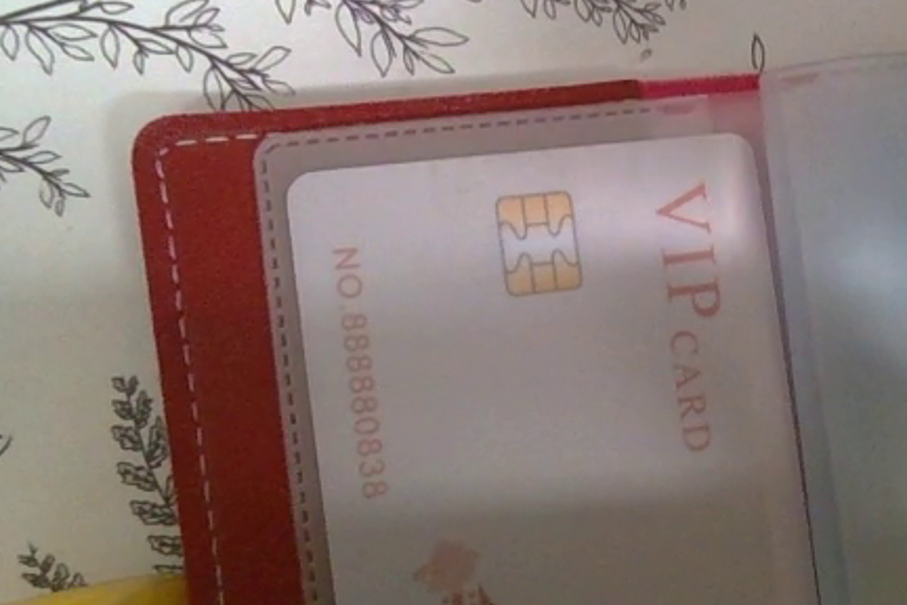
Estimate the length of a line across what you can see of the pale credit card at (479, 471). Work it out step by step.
Real size: about 5.7 cm
Edges: (290, 493), (793, 437)
Apparent size = sqrt((793 - 290)^2 + (493 - 437)^2) = 506 px
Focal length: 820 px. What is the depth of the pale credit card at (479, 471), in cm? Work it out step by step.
Distance from the camera = focal length * real size / apparent size = 820 * 5.7 / 506 = 9.2 cm
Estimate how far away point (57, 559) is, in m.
0.090
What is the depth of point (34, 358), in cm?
9.1
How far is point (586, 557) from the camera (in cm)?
9.2
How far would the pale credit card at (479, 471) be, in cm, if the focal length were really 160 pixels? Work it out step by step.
Distance from the camera = focal length * real size / apparent size = 160 * 5.7 / 506 = 1.8 cm
